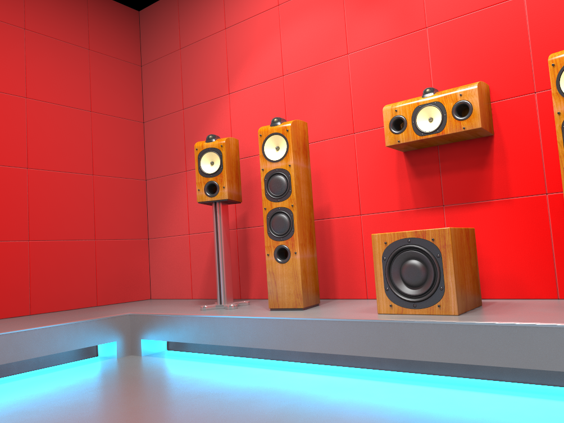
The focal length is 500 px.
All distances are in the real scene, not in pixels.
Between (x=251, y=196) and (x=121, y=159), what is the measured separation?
125 cm

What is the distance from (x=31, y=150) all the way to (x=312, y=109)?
1966 millimetres

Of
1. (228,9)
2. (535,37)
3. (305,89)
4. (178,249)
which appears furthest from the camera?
(178,249)

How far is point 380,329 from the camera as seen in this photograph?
2.03 metres

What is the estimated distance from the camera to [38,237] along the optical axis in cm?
344

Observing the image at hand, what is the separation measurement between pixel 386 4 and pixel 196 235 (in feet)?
6.87

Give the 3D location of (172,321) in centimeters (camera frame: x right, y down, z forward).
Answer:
(-62, 62, 279)

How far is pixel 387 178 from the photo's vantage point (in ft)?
9.48

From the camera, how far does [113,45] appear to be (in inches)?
162

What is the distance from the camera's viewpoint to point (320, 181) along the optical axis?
3.17 metres

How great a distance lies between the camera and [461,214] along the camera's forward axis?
8.63ft

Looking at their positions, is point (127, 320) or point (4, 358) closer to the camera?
point (4, 358)

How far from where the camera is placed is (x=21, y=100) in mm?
3443

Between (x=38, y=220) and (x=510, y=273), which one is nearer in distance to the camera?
(x=510, y=273)

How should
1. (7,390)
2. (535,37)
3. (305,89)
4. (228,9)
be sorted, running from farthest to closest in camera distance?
1. (228,9)
2. (305,89)
3. (535,37)
4. (7,390)

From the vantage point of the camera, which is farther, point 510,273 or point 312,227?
point 312,227

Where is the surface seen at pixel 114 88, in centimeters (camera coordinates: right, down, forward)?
(-137, -101, 407)

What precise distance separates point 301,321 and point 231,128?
1.83m

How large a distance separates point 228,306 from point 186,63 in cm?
209

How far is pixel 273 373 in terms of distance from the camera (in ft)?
7.56

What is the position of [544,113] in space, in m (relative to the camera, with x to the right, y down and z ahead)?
(1.27, -0.47, 2.41)

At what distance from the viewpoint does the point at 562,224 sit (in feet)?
7.71

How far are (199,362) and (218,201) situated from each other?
3.02ft
